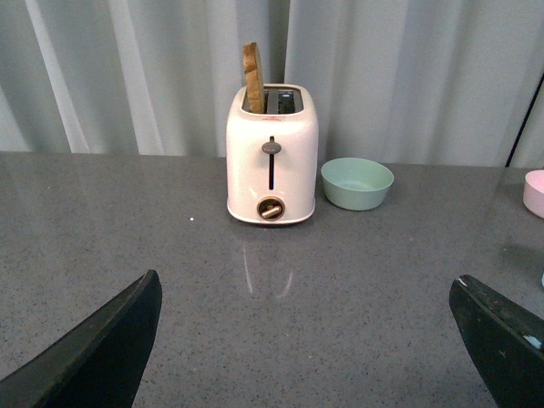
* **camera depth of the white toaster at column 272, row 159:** 47cm.
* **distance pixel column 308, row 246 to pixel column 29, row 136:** 66cm.
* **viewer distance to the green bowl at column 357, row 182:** 66cm.
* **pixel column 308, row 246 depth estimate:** 51cm.
